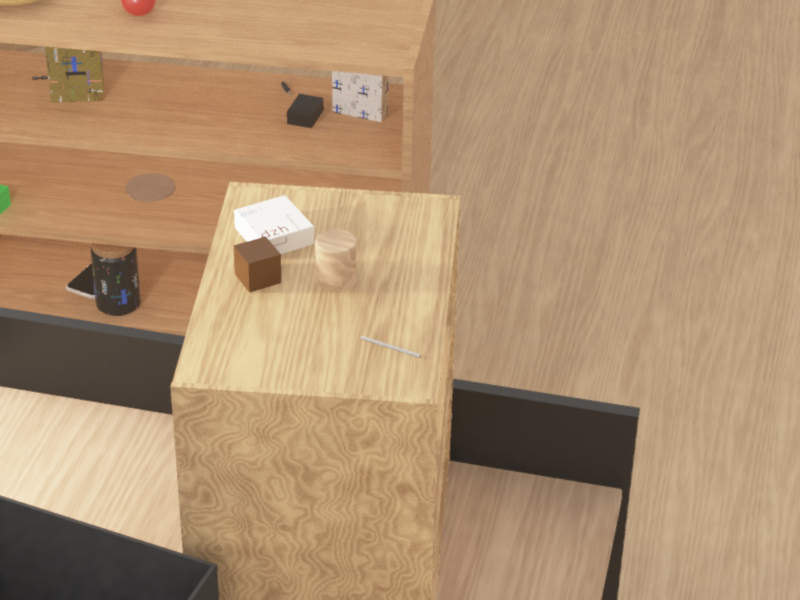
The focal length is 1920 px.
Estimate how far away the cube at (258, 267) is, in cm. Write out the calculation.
True size ≈ 5.7 cm
Opposite edges: (250, 240), (264, 287)
Size in the image = √((264 − 250)² + (287 − 240)²) = 49 px
Distance from the camera = focal length × true size / size in the image = 1920 × 5.7 / 49 = 223.3 cm
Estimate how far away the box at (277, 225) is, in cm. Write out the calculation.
True size ≈ 7.8 cm
Opposite edges: (243, 236), (305, 218)
Size in the image = √((305 − 243)² + (236 − 218)²) = 65 px
Distance from the camera = focal length × true size / size in the image = 1920 × 7.8 / 65 = 230.4 cm
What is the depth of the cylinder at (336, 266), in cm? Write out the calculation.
True size ≈ 7.1 cm
Opposite edges: (336, 229), (336, 290)
Size in the image = 290 − 229 = 61 px
Distance from the camera = focal length × true size / size in the image = 1920 × 7.1 / 61 = 223.5 cm
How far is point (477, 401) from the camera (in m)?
2.601
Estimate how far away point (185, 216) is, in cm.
366.1
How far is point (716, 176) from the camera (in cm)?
498.3
